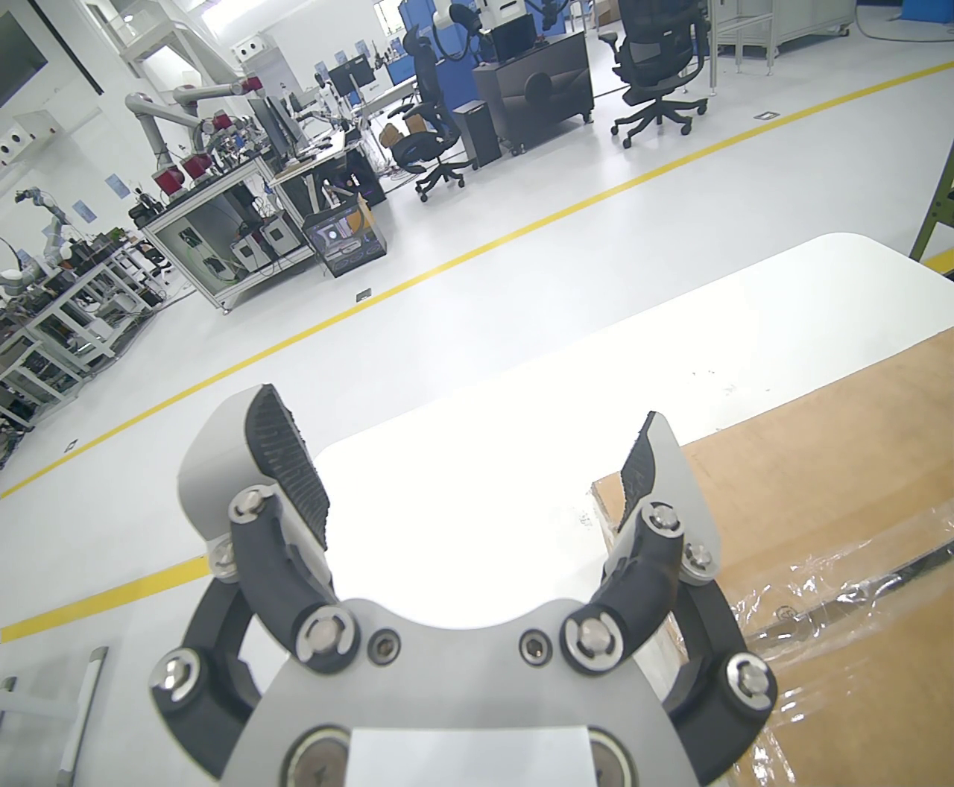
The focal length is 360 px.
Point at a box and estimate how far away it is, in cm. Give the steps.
Pixel: (346, 238)
Edges: (315, 251), (374, 221)
Apparent span = √((374 - 315)² + (251 - 221)²) = 66 px
Real span ≈ 49.9 cm
Distance = focal length · real span / apparent span = 360 · 49.9 / 66 = 272.2 cm
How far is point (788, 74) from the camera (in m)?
2.430
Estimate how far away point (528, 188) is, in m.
2.600
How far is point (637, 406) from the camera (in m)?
0.468
